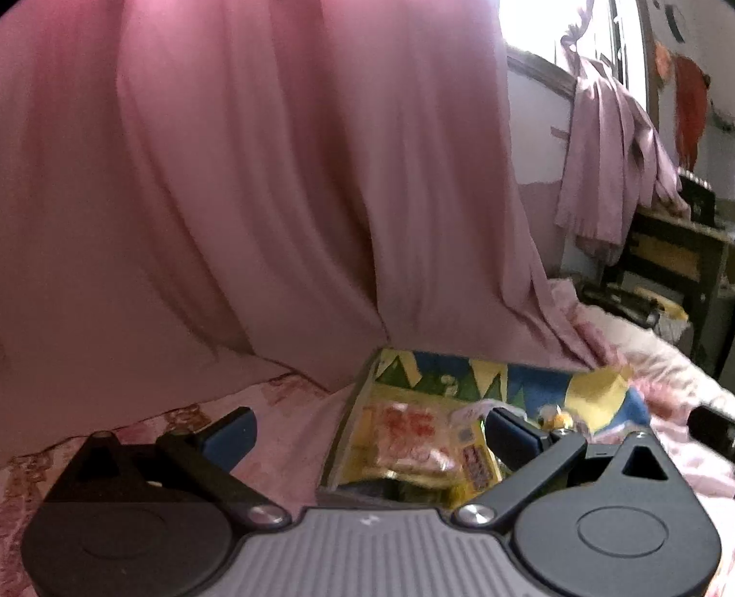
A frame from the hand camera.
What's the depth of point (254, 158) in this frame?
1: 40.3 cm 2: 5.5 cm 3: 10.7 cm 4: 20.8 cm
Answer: 1: 40.3 cm
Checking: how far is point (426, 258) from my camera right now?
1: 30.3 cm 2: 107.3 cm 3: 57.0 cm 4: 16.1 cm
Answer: 3: 57.0 cm
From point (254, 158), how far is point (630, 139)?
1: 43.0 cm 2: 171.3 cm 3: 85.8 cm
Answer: 3: 85.8 cm
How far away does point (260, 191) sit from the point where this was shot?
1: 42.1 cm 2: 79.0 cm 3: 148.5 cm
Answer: 1: 42.1 cm
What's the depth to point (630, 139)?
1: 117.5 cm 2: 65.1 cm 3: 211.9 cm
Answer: 2: 65.1 cm
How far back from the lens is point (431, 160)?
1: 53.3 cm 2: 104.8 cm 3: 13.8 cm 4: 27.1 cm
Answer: 1: 53.3 cm
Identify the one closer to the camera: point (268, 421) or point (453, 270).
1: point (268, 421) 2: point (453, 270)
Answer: 1: point (268, 421)
